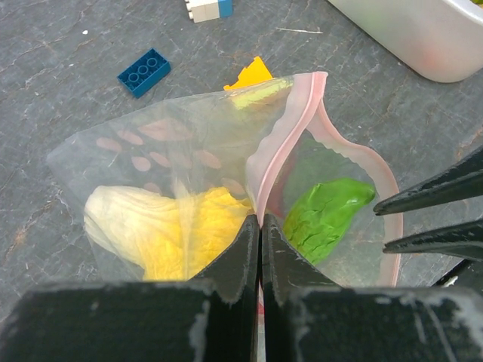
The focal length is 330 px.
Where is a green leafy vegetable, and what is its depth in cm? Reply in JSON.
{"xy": [323, 210], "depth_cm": 20.8}
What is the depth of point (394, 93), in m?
0.47
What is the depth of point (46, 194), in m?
0.40
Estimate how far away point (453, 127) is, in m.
0.46
